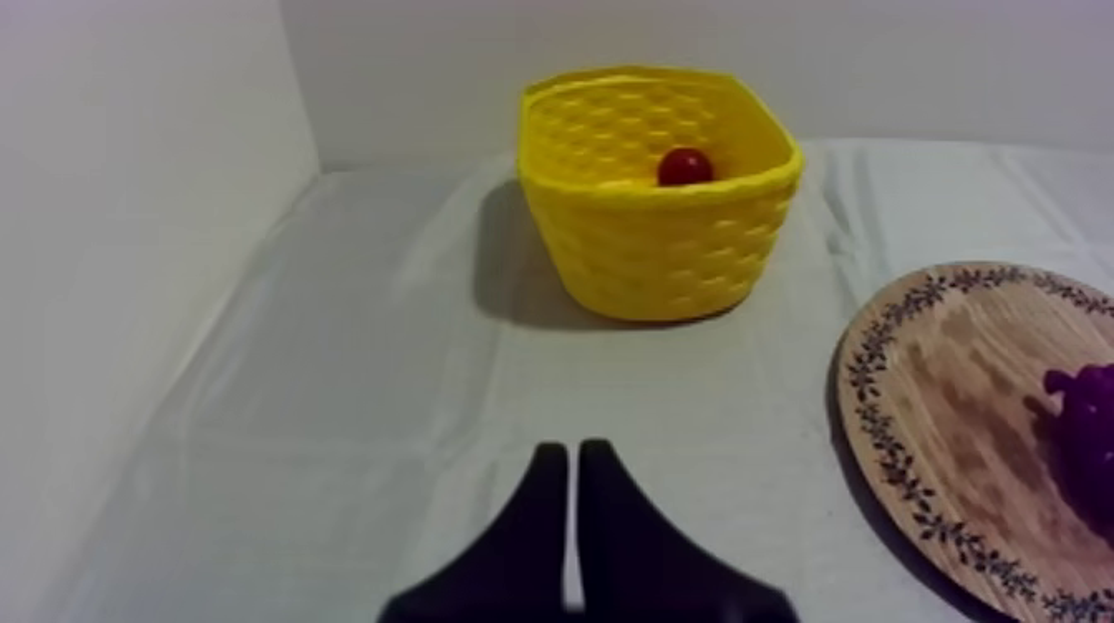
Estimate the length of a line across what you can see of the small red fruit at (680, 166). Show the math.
True size: about 4.7 cm
Edges: (658, 166), (711, 166)
Size in pixels = 711 - 658 = 53 px
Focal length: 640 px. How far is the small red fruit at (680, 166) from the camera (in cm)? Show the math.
Depth = focal length * true size / size in pixels = 640 * 4.7 / 53 = 56.8 cm
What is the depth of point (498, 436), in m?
0.38
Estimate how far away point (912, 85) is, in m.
0.60
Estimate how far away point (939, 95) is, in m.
0.60
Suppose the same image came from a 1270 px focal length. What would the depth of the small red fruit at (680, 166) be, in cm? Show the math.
Depth = focal length * true size / size in pixels = 1270 * 4.7 / 53 = 112.6 cm
